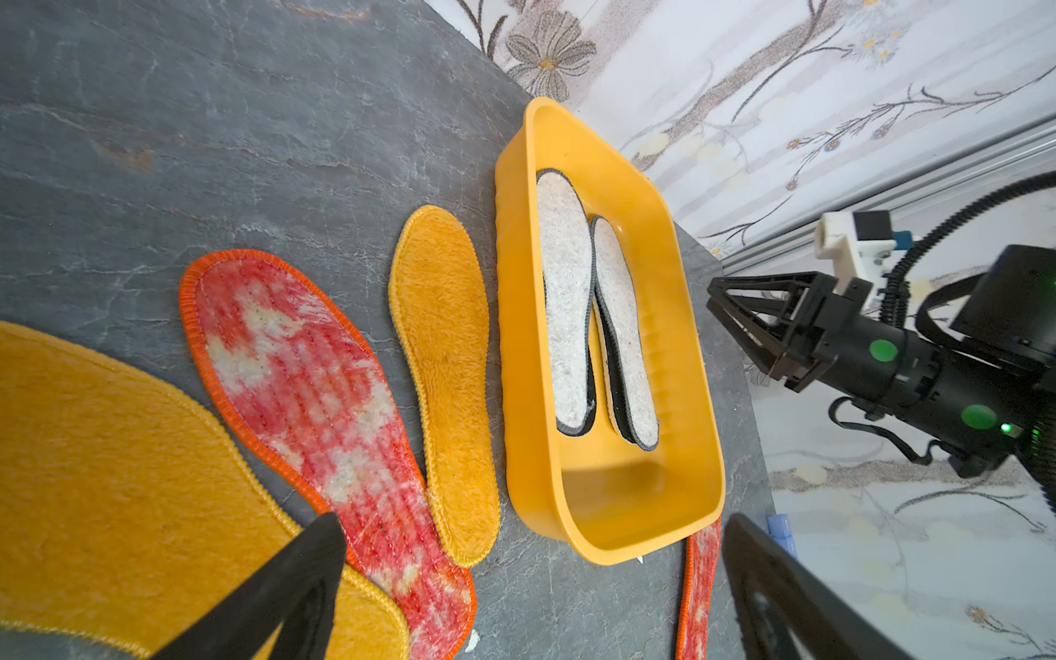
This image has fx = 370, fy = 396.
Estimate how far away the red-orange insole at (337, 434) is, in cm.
19.5
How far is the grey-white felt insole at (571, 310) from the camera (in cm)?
35.6
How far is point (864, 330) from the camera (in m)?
0.257
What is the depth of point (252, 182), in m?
0.209
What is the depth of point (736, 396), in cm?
64.6
